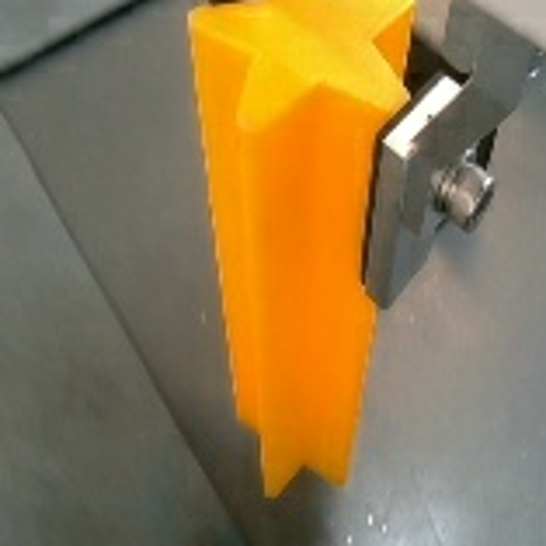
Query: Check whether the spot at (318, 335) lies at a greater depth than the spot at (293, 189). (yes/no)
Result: Yes.
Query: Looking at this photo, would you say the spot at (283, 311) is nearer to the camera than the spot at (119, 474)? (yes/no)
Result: Yes.
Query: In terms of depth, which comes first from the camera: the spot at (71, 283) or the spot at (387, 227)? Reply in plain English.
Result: The spot at (71, 283) and the spot at (387, 227) differ in depth, and the closer of them is the spot at (387, 227).
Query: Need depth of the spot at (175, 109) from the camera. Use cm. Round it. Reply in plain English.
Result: Seen from the camera, the spot at (175, 109) lies at a depth of 40 centimetres.
